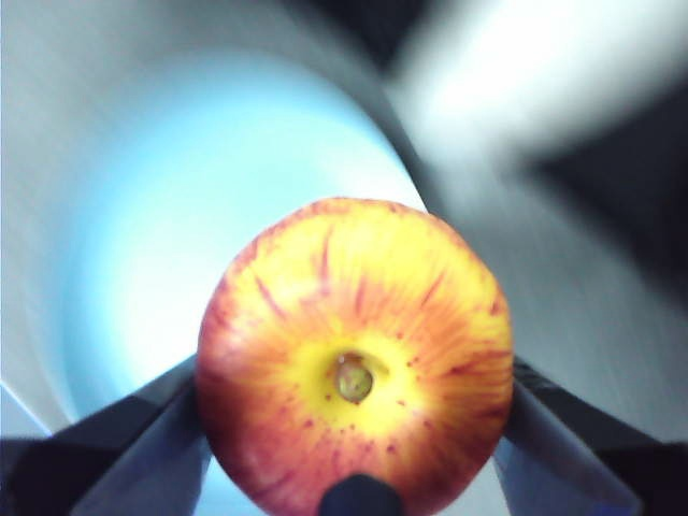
In this photo, of the blue plate seen at x=194, y=215 and the apple seen at x=355, y=355, the more distant one is the blue plate.
The blue plate seen at x=194, y=215 lies at a distance from the apple seen at x=355, y=355 of about 19.4 cm.
The camera sees point x=292, y=199 at a depth of 25.1 cm.
The estimated depth of point x=151, y=230 from the camera is 25.7 cm.
In the comparison between point x=552, y=338 and point x=295, y=445, the closer to the camera is point x=295, y=445.
The direct distance between point x=159, y=347 and point x=292, y=199 works out to 10.3 cm.
The camera is separated from point x=496, y=272 by 23.9 cm.
